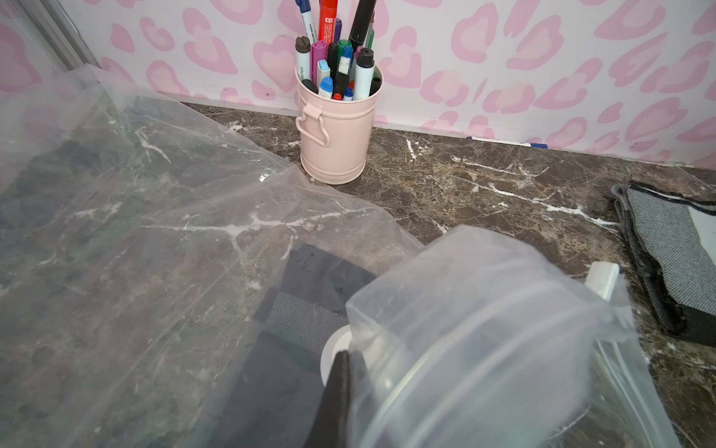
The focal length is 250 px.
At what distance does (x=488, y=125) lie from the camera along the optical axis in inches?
17.05

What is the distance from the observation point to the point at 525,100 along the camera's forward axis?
0.396 meters

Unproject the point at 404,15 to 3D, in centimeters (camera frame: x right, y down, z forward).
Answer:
(7.0, -24.7, 31.8)

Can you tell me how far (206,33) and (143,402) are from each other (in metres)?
0.403

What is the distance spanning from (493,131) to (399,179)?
225 mm

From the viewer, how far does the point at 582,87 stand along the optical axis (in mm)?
378

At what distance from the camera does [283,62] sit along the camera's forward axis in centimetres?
36.5

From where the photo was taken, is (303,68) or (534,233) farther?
(534,233)

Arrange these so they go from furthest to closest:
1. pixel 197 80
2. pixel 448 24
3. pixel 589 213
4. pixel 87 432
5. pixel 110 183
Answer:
pixel 197 80, pixel 589 213, pixel 448 24, pixel 110 183, pixel 87 432

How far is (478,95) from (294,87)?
0.949ft

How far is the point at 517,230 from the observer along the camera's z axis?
1.086 ft

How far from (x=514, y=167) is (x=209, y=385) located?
470 millimetres

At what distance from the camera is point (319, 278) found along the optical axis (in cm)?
26.9

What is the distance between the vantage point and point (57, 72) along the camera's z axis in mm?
348

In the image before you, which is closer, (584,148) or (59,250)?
(59,250)

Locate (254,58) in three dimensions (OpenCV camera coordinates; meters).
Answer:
(-0.139, -0.224, 0.363)

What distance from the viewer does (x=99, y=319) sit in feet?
0.748

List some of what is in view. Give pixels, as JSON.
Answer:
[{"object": "vacuum bag", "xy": [484, 310]}]
